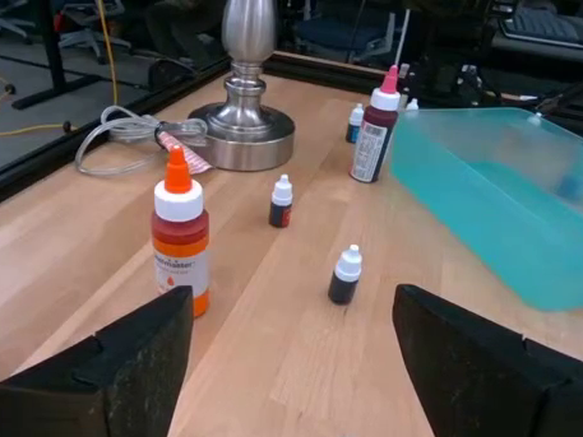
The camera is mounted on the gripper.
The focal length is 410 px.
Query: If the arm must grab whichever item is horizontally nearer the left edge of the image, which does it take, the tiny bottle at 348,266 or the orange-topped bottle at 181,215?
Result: the orange-topped bottle
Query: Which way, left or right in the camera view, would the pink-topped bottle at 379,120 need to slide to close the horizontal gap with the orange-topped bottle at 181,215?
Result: left
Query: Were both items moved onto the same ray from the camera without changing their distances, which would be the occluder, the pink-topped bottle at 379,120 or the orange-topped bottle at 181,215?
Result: the orange-topped bottle
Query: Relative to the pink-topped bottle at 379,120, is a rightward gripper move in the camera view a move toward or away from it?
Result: toward
